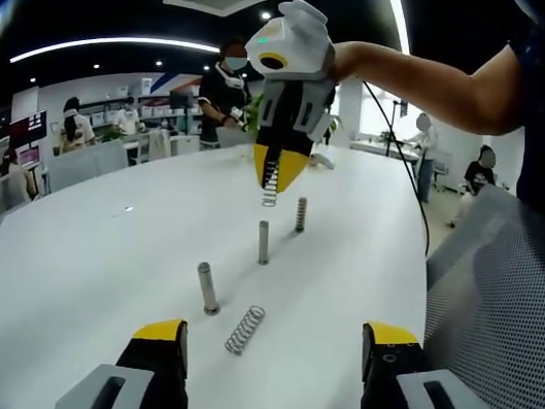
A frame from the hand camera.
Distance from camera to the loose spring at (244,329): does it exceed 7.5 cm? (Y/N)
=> Y
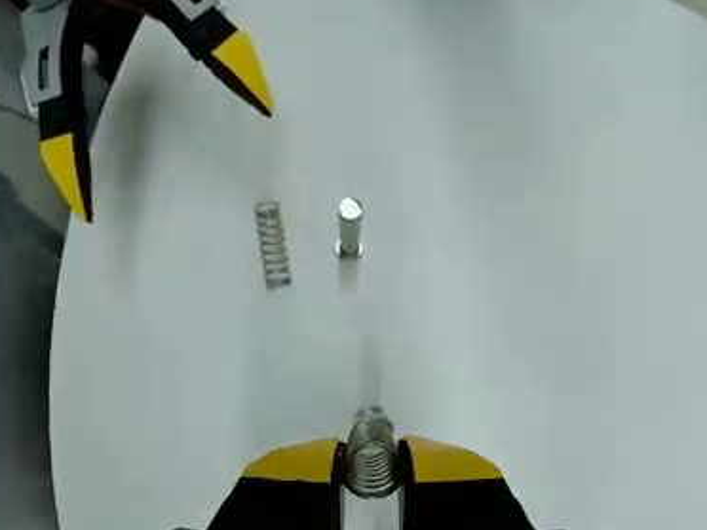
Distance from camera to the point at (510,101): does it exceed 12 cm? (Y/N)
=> Y
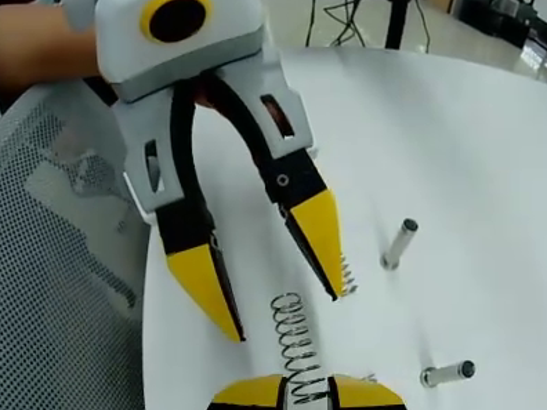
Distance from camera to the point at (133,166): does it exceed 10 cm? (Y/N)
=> Y
